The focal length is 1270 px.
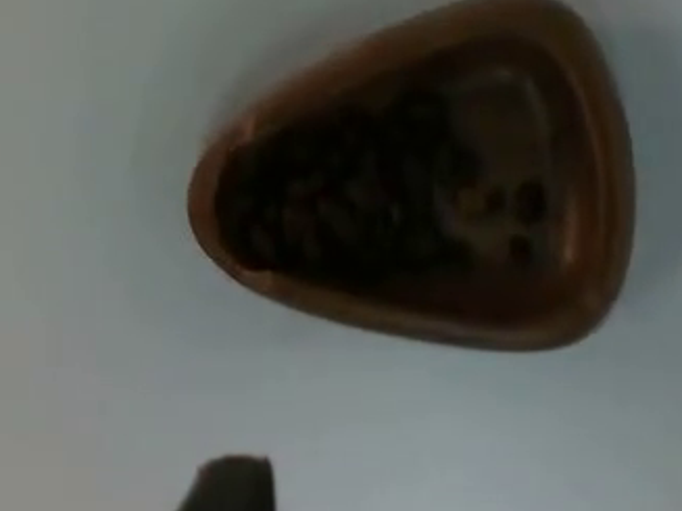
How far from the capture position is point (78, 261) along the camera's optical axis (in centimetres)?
30.5

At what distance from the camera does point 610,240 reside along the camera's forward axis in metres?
0.27

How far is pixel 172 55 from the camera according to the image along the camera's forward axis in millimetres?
299

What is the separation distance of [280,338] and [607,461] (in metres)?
0.08

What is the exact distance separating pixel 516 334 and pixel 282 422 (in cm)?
6.1

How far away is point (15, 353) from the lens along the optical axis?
1.010 ft

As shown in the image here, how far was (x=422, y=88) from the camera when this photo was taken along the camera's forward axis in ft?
0.93

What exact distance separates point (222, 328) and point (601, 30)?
112 mm

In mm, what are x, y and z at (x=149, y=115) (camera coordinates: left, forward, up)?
(46, 301, 33)

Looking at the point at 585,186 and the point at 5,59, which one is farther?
the point at 5,59

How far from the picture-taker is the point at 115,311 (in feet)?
1.00

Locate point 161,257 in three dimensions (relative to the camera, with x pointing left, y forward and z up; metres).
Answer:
(0.043, 0.302, 0.000)

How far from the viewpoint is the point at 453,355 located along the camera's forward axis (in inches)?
11.66

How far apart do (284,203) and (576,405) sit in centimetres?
8.1

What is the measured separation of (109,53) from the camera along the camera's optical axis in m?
0.30

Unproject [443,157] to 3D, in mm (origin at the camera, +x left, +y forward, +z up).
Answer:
(-23, 291, 23)

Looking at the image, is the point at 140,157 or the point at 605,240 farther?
the point at 140,157

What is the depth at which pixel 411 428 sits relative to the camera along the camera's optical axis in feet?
0.98

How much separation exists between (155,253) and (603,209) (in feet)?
0.35

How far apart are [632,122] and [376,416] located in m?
0.09

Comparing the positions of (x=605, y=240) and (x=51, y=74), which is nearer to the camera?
(x=605, y=240)
